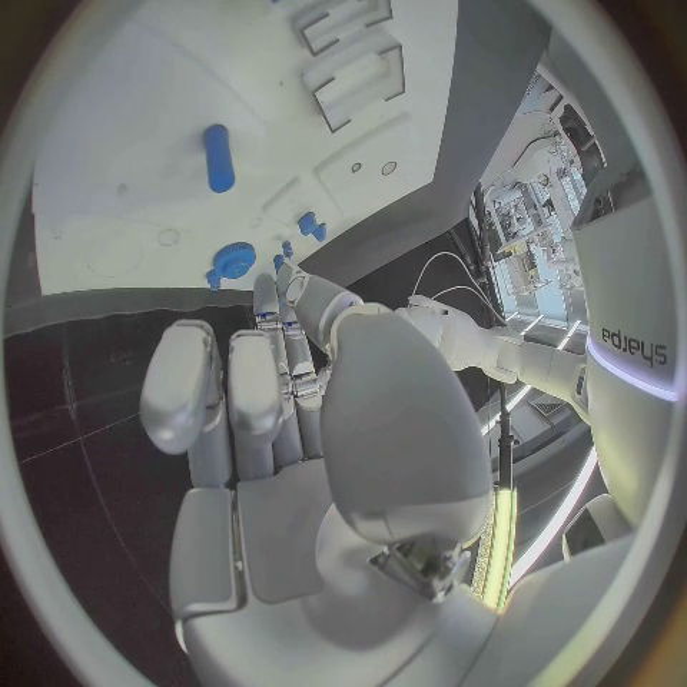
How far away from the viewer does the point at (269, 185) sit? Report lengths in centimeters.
Somewhere near 16.9cm.

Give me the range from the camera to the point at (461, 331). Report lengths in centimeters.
35.8cm or so.

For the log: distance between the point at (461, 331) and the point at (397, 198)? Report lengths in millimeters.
About 251mm, straight-line.

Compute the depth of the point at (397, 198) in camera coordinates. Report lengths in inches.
It's 11.5in away.

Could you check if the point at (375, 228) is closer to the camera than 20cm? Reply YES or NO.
NO

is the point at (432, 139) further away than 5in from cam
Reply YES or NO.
YES

